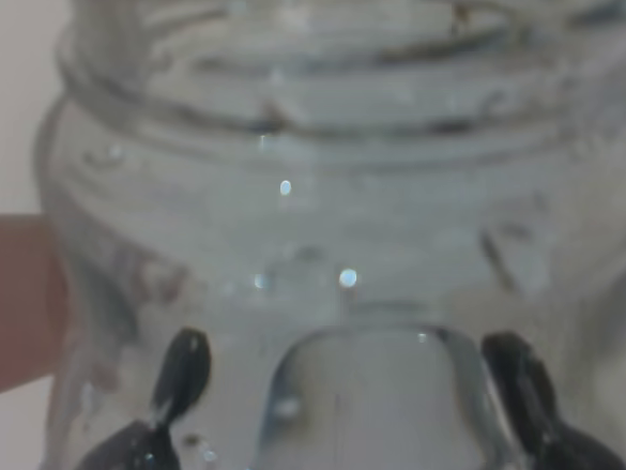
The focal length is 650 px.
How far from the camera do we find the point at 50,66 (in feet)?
0.938

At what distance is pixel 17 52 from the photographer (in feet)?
0.967

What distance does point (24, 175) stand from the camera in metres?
0.289

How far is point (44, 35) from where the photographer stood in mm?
288

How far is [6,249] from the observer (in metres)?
0.261

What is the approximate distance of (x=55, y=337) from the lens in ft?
0.833
